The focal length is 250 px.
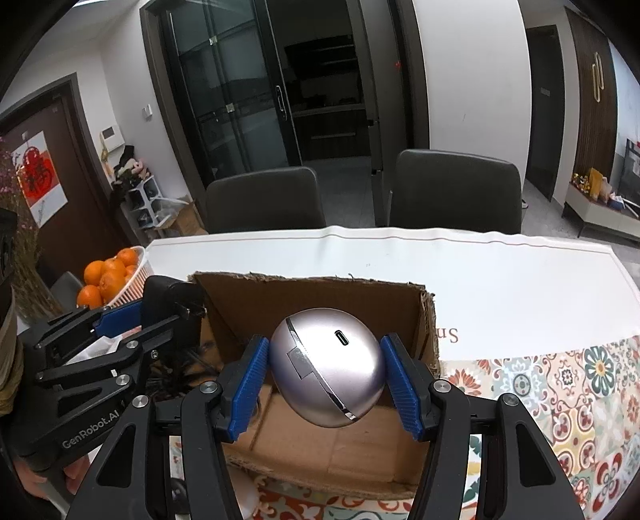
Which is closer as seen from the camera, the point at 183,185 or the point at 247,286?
the point at 247,286

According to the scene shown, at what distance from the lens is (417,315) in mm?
191

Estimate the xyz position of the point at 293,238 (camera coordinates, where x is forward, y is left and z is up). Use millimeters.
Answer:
(530, 65, 81)

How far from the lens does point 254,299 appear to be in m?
0.231

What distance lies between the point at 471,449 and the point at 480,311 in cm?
20.0

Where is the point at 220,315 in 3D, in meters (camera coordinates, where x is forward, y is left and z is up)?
(0.276, 0.125, -0.048)

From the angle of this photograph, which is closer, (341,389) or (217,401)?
(217,401)

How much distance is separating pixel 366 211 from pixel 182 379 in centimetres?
195.2

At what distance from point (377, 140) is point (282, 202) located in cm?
103.5

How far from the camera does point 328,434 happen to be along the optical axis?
22.5 centimetres

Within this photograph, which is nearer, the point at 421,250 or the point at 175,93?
the point at 421,250

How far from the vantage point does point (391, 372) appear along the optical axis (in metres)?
0.098

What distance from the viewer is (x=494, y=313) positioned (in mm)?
301

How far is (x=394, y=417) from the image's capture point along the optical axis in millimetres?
229

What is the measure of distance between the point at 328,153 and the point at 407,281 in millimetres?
3041

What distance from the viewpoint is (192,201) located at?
1550 millimetres

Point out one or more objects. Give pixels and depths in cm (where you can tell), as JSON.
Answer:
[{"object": "patterned floral runner", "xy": [568, 384]}, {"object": "rounded silver mouse", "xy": [326, 370], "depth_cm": 9.6}]

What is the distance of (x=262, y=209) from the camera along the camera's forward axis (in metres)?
0.611
